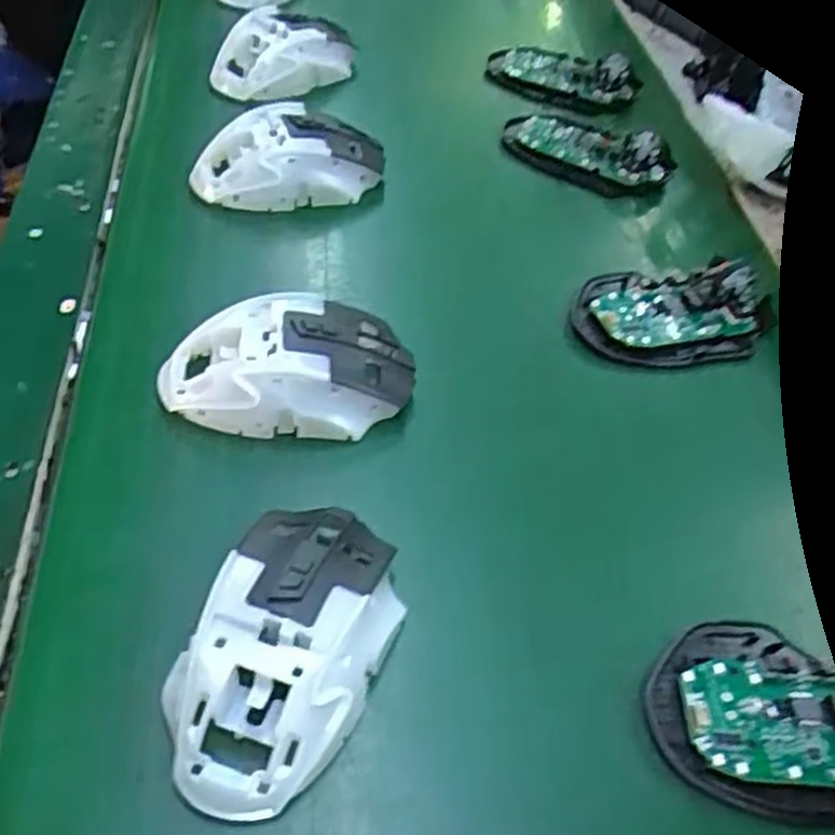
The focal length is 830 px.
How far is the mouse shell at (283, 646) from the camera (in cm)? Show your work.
Endpoints: (352, 512), (205, 814)
Physical span ≈ 12.0 cm
Span in pixels = √((352 − 205)² + (814 − 512)²) = 336 px
Distance from the camera = focal length × physical span / span in pixels = 830 × 12.0 / 336 = 29.6 cm
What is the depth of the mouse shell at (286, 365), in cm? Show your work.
Endpoints: (162, 365), (416, 372)
Physical span ≈ 11.8 cm
Span in pixels = √((416 − 162)² + (372 − 365)²) = 254 px
Distance from the camera = focal length × physical span / span in pixels = 830 × 11.8 / 254 = 38.6 cm
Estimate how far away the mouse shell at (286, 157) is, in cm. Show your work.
Endpoints: (191, 168), (384, 168)
Physical span ≈ 11.6 cm
Span in pixels = 384 − 191 = 193 px
Distance from the camera = focal length × physical span / span in pixels = 830 × 11.6 / 193 = 49.9 cm
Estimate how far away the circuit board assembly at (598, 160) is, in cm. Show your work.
Endpoints: (500, 142), (675, 170)
Physical span ≈ 12.0 cm
Span in pixels = √((675 − 500)² + (170 − 142)²) = 177 px
Distance from the camera = focal length × physical span / span in pixels = 830 × 12.0 / 177 = 56.3 cm
